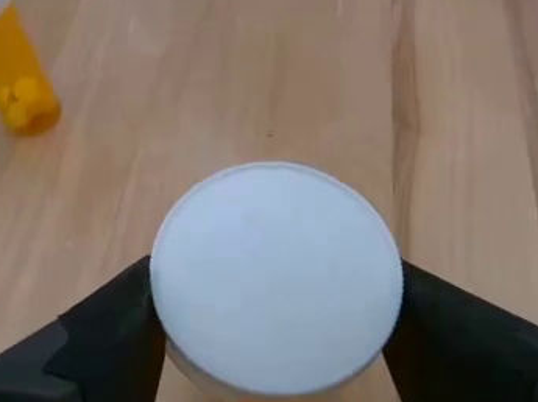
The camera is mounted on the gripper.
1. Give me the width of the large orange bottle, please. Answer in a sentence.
That'd be about 46 mm.
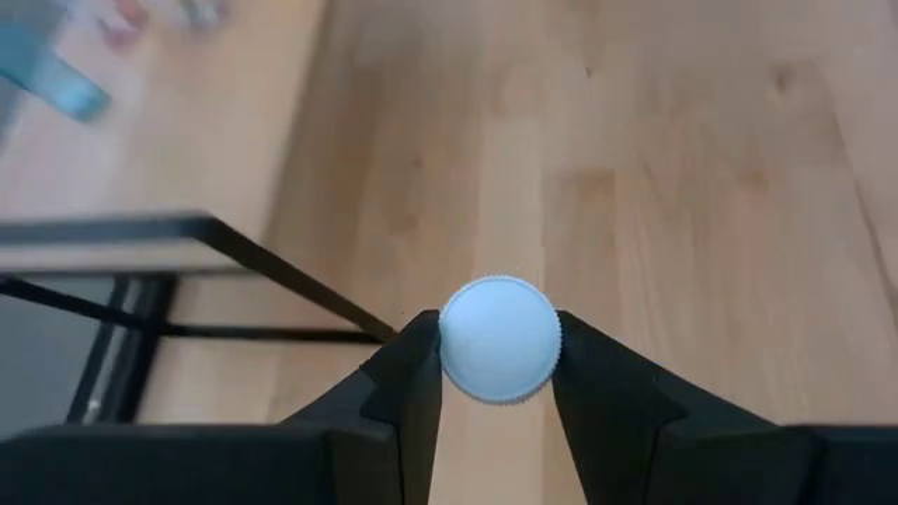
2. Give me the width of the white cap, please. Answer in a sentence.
That'd be about 24 mm.
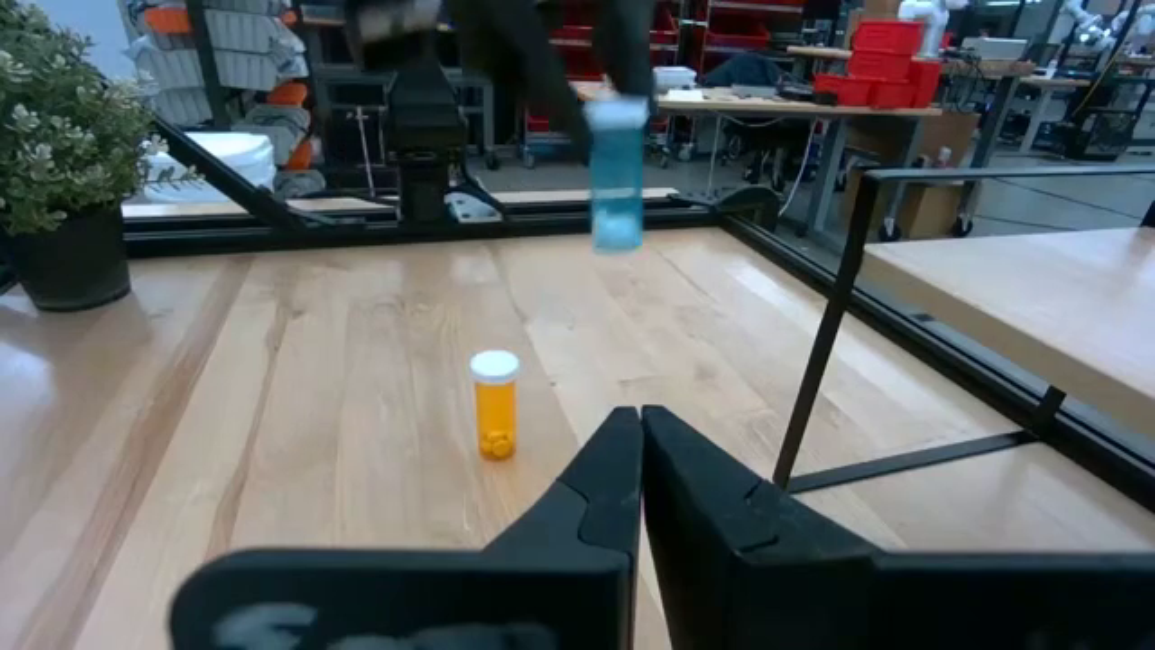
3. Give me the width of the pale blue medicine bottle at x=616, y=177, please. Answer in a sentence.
That'd be about 22 mm.
